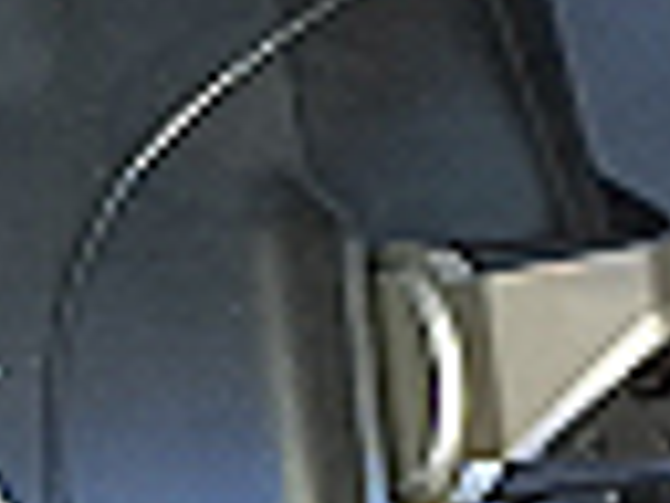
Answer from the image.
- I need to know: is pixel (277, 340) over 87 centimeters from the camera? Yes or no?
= No
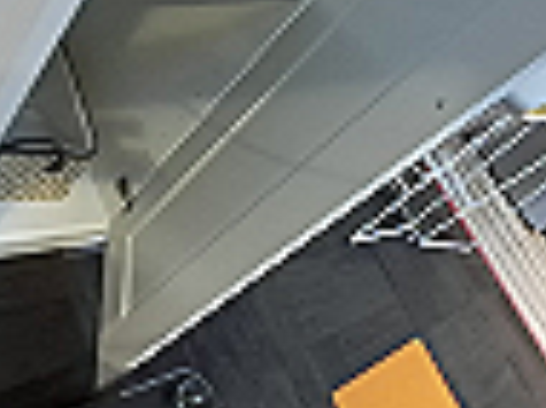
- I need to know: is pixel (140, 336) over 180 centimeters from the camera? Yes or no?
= No
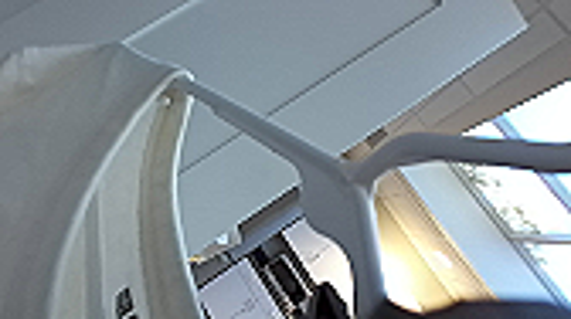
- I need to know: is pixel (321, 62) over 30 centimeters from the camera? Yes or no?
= Yes
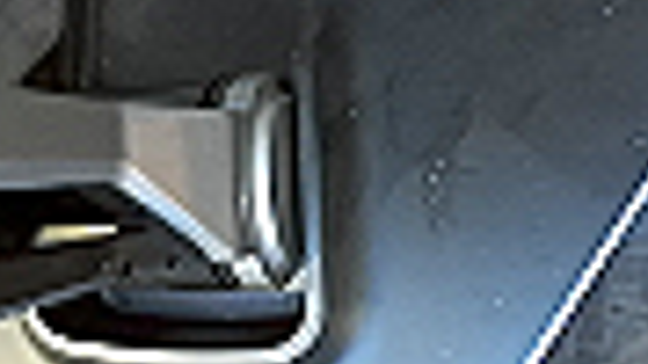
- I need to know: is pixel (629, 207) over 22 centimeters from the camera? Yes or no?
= Yes
